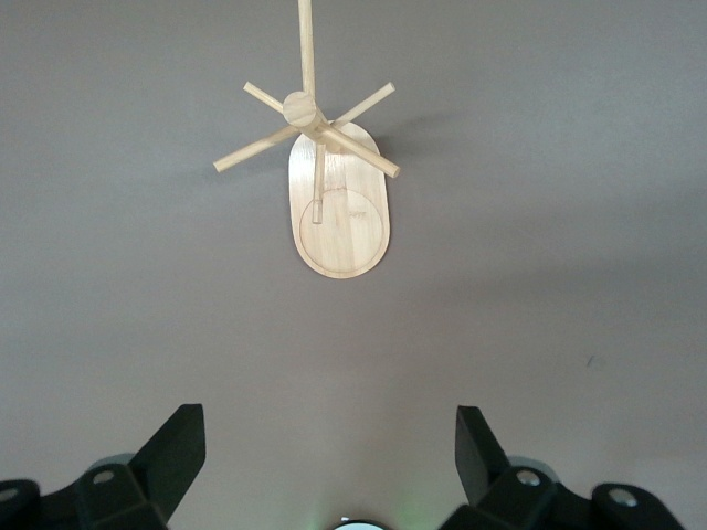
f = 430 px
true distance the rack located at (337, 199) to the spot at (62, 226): 40.9 centimetres.
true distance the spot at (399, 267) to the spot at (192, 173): 32.5 centimetres.
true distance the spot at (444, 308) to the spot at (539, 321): 14.4 centimetres.
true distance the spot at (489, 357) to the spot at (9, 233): 74.1 centimetres.
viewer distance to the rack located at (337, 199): 60.0 centimetres.
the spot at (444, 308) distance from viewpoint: 63.7 centimetres.
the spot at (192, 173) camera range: 60.6 centimetres.
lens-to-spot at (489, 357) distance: 65.0 centimetres.
